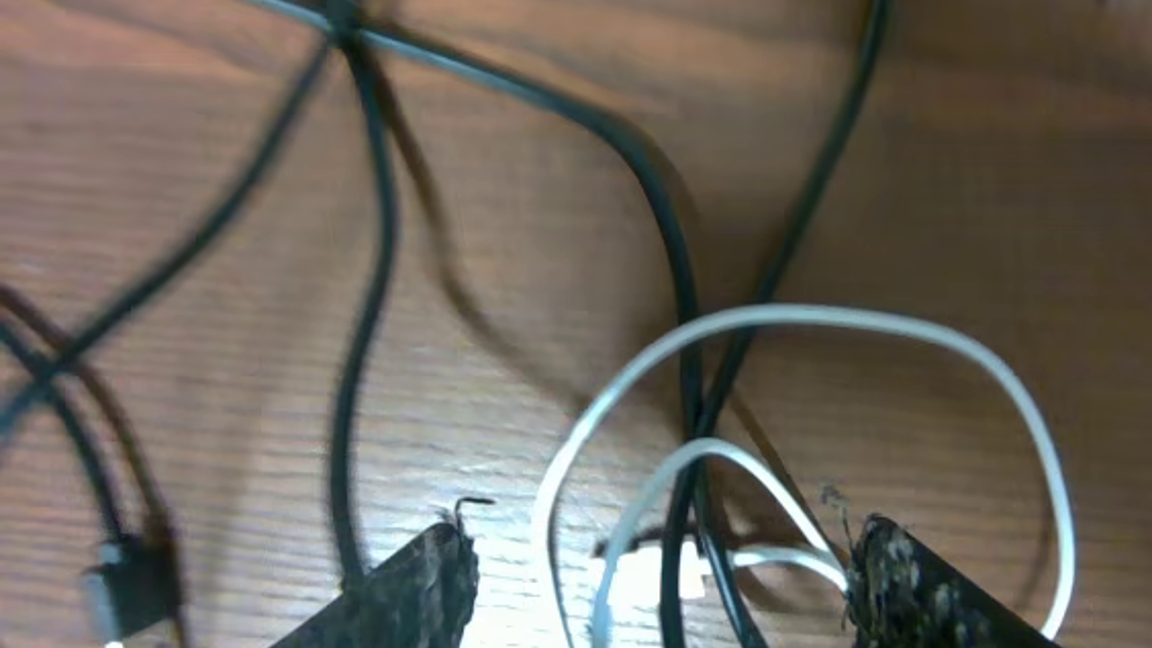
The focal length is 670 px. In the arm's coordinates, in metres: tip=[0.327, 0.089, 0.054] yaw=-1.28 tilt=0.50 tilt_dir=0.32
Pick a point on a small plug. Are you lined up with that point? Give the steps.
Small plug: pixel (133, 583)
Going straight down, the gripper lands at: (652, 511)
Error right in the picture ~ -0.125 m
Error up in the picture ~ -0.018 m
Picture right, in the arm's axes = (cos(yaw), sin(yaw)) = (cos(-1.28), sin(-1.28)) = (0.287, -0.958)
Picture up, in the arm's axes = (-sin(yaw), cos(yaw)) = (0.958, 0.287)
Move = error right * picture right + error up * picture up = -0.125 * (0.287, -0.958) + (-0.018) * (0.958, 0.287) = (-0.053, 0.115) m
New position = tip + move = (0.327, 0.089) + (-0.053, 0.115) = (0.274, 0.204) m
Length of the move = sqrt((-0.053)**2 + 0.115**2) = 0.127 m
Lined up (within 0.02 m)? 0.127 >= 0.02, so no
